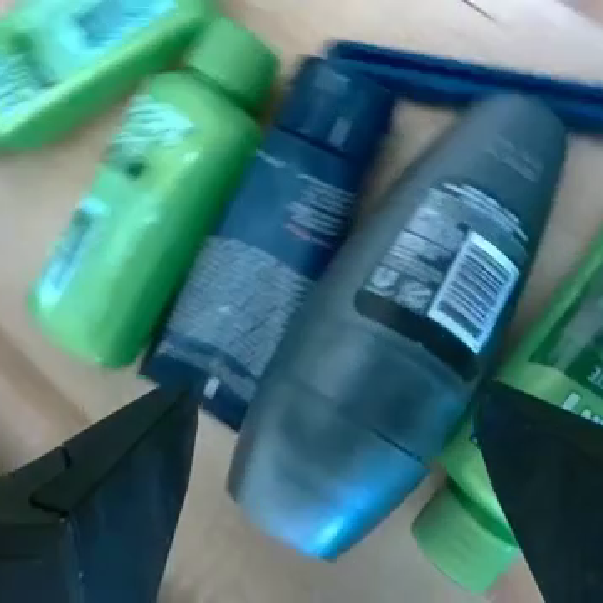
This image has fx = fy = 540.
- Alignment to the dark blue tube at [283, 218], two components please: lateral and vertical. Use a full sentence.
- Before approaching the dark blue tube at [283, 218], the arm must first move 1.1 cm to the left and 2.9 cm up.
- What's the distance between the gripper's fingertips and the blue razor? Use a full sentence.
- From the fingertips, the distance to the blue razor comes to 9.4 cm.
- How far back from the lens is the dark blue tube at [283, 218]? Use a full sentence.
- The z-distance from the camera to the dark blue tube at [283, 218] is 13.9 cm.
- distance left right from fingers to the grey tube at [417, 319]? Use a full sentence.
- The lateral move that lines the hand up with the grey tube at [417, 319] is 1.6 cm to the right.
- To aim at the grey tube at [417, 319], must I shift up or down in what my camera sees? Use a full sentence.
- The gripper, to aim squarely at the grey tube at [417, 319], must move in the image up.
